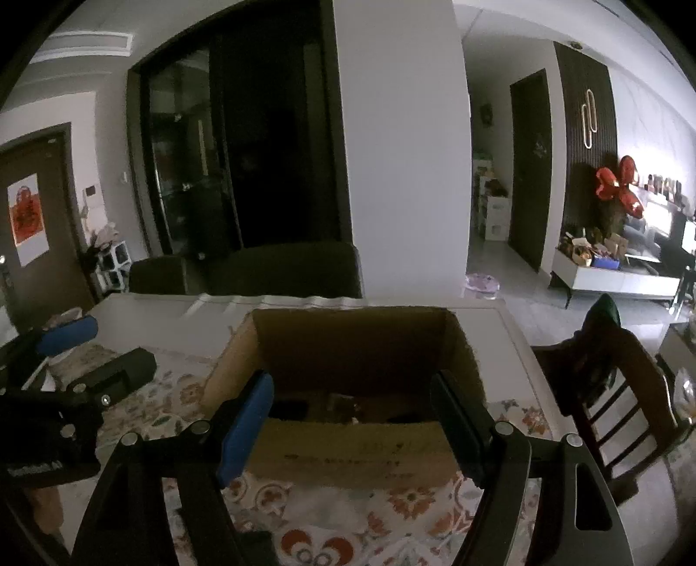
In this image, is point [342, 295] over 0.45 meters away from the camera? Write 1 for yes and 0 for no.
1

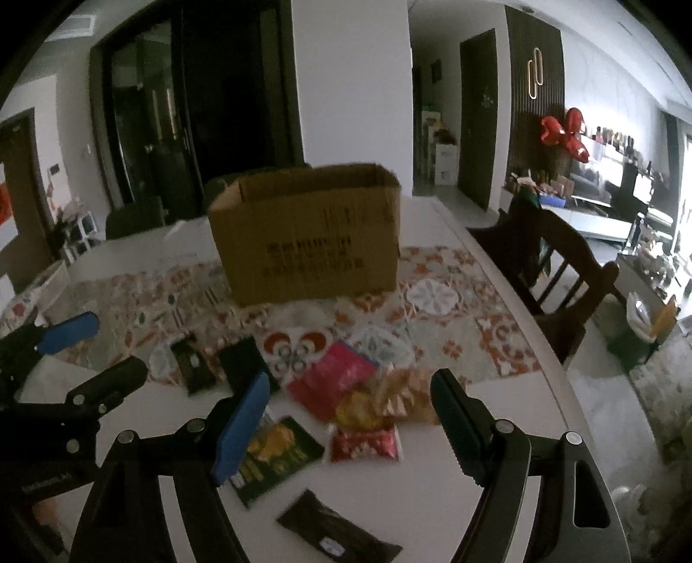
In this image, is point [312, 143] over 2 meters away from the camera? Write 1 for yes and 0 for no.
0

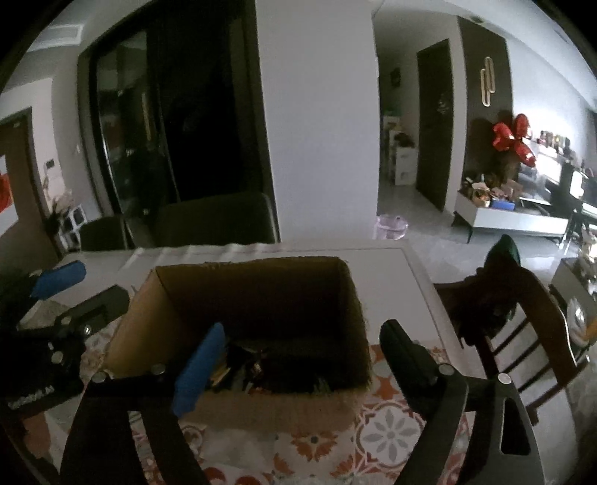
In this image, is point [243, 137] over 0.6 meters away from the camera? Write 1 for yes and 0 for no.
1

